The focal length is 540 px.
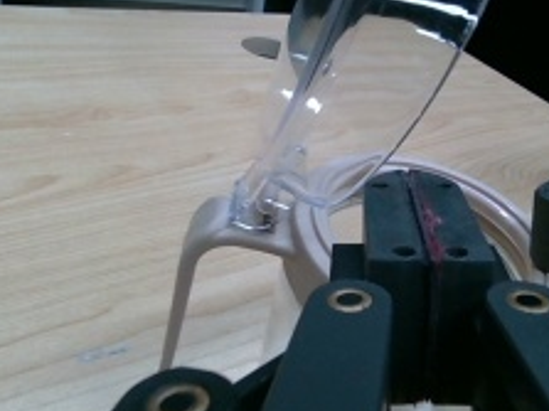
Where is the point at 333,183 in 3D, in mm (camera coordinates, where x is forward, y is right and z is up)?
(116, 13, 5)

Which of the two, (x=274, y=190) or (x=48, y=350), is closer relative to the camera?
(x=274, y=190)

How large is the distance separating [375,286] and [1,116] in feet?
0.999

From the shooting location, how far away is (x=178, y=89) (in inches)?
15.18

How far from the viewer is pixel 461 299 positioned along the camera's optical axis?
76mm

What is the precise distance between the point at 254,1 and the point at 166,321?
163.3cm

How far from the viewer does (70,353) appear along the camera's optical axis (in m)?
0.209

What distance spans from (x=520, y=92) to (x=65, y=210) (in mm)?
451

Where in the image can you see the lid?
(387, 28)

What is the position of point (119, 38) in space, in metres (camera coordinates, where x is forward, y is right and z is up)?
(0.436, -0.119, 0.131)

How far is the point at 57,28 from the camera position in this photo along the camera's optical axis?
0.427 m

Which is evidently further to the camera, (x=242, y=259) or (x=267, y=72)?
(x=267, y=72)

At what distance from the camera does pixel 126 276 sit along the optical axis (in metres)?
0.242

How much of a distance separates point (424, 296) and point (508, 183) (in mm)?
323

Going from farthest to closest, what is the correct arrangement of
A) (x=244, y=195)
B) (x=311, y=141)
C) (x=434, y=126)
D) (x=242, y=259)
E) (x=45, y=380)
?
(x=434, y=126), (x=242, y=259), (x=45, y=380), (x=244, y=195), (x=311, y=141)

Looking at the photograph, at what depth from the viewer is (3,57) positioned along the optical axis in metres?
0.375

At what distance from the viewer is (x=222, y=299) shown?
0.786ft

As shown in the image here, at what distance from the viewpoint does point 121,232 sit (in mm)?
264
